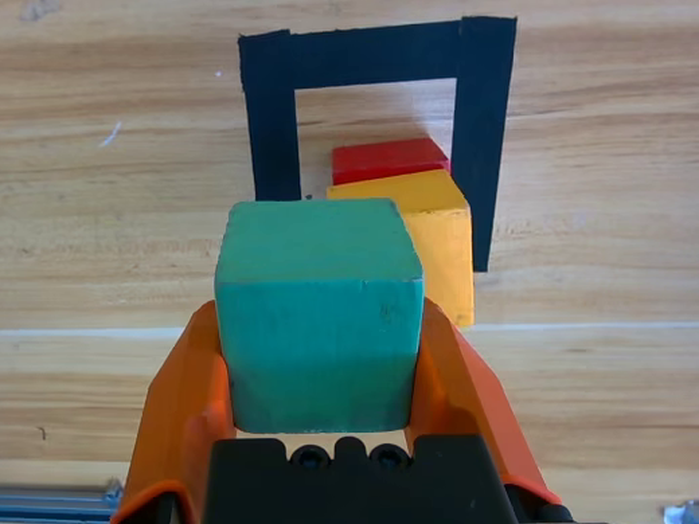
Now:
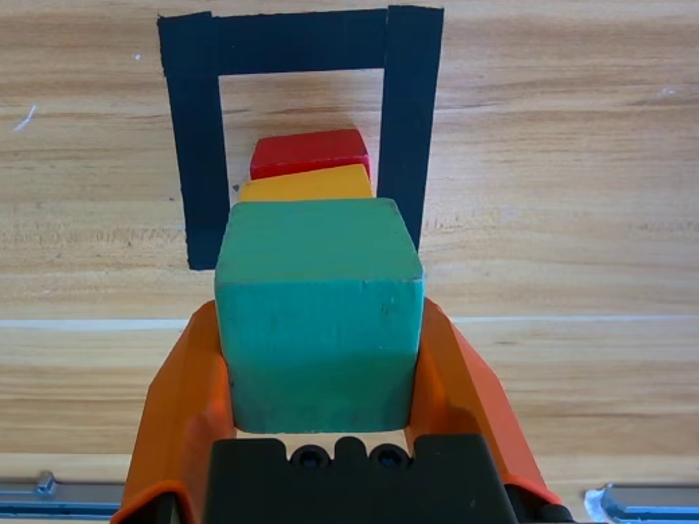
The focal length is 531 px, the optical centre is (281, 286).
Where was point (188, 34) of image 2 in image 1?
[267, 51]
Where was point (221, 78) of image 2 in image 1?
[297, 92]
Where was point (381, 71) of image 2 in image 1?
[453, 81]
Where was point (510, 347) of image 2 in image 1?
[582, 354]
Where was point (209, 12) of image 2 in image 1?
[287, 30]
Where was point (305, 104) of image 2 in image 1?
[378, 114]
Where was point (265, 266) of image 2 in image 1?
moved
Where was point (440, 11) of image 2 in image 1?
[512, 20]
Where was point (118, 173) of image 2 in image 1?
[196, 186]
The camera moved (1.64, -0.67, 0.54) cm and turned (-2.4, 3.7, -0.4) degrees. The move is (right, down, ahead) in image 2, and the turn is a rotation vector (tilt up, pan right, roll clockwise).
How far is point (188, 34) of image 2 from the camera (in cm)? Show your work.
Same point in image 1: (267, 51)
Lens distortion: small
Without the rotation = (267, 51) rotated by (2.4, -3.7, 0.4) degrees = (234, 23)
Disparity in x = 234 − 188 = 46 px
Pixels from centre = 234 − 281 = -47 px
Depth = (focal length × move right − pixels from centre × move ahead) / disparity = (531 × 1.64 − (-47) × 0.54) / 46 = (870.84 − (-25.38)) / 46 = 896.22 / 46 = 19.5 cm
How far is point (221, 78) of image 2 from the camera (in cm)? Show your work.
Same point in image 1: (297, 92)
Lens distortion: small
Without the rotation = (297, 92) rotated by (2.4, -3.7, 0.4) degrees = (264, 66)
Disparity in x = 264 − 221 = 43 px
Pixels from centre = 264 − 281 = -17 px
Depth = (focal length × move right − pixels from centre × move ahead) / disparity = (531 × 1.64 − (-17) × 0.54) / 43 = (870.84 − (-9.18)) / 43 = 880.02 / 43 = 20.5 cm
